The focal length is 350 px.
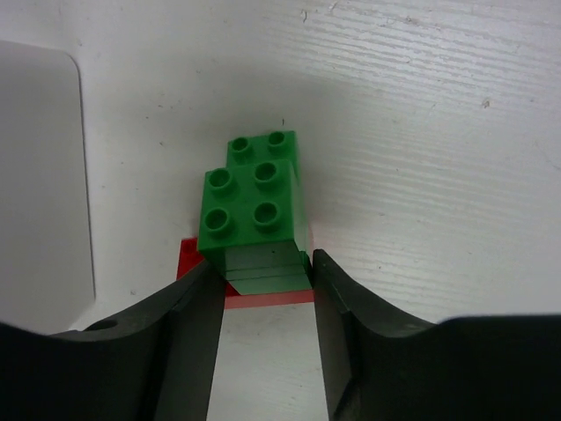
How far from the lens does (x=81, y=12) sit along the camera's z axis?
0.154 metres

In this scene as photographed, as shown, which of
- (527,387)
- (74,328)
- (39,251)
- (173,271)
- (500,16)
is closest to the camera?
(527,387)

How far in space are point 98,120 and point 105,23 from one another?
0.143ft

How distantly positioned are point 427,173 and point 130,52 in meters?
0.146

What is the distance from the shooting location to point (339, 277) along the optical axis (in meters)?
0.108

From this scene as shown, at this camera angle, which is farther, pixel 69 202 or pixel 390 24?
pixel 69 202

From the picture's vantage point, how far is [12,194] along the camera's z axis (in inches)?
5.46

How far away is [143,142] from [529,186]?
18.1 cm

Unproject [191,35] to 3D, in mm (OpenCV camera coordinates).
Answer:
(-39, -76, 151)

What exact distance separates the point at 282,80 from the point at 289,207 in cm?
6.8

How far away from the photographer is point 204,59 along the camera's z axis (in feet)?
0.506

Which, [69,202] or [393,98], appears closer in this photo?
[393,98]

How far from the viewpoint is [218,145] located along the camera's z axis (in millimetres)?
166

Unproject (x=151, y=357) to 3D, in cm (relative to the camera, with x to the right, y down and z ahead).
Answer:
(-2.2, 2.5, 6.0)

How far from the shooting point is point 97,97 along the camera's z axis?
166mm

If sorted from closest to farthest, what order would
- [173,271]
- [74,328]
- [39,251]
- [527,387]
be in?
[527,387]
[39,251]
[173,271]
[74,328]

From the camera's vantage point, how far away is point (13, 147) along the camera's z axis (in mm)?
137

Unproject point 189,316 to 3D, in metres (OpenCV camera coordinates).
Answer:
(-0.022, 0.025, 0.083)

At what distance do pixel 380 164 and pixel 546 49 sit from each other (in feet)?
0.253

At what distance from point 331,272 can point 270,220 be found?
0.026 meters

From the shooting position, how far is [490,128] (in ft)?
0.488

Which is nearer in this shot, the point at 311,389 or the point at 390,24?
the point at 390,24

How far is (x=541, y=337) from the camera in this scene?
33mm
